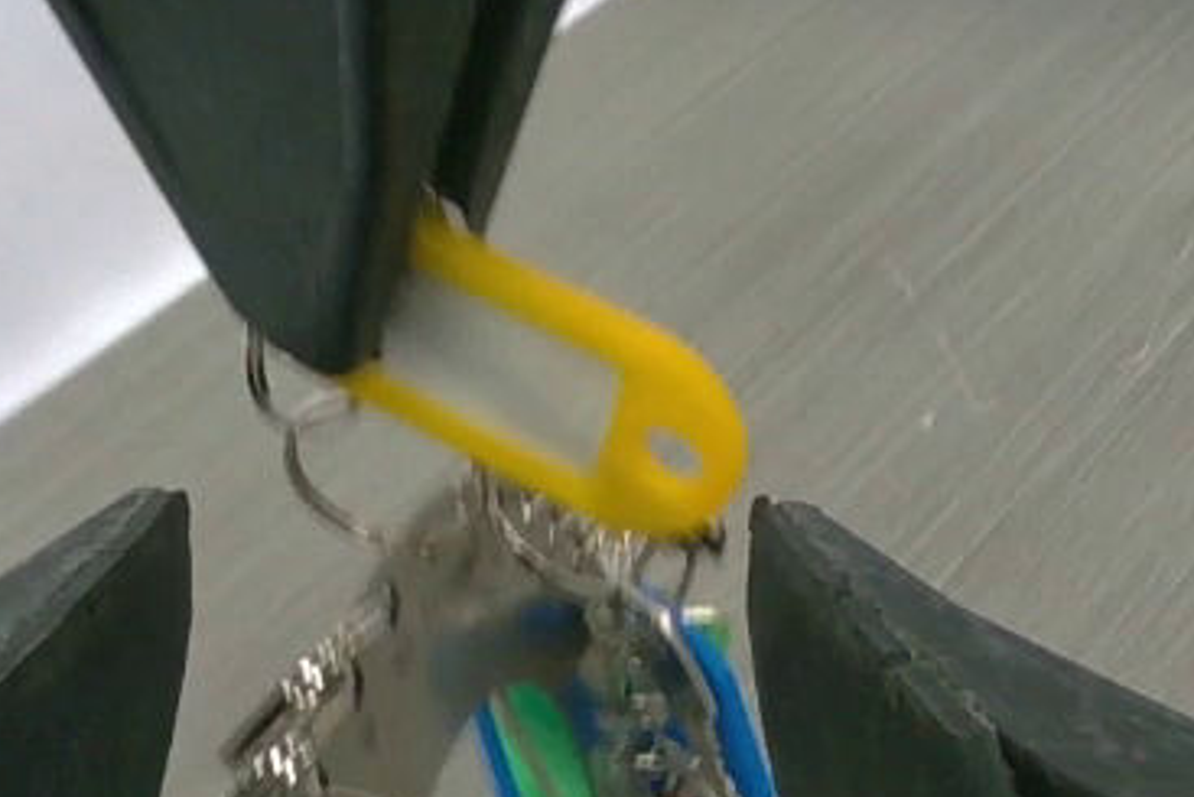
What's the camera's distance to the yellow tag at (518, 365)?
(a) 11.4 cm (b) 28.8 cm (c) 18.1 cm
a
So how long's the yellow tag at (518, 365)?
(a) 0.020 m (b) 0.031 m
b
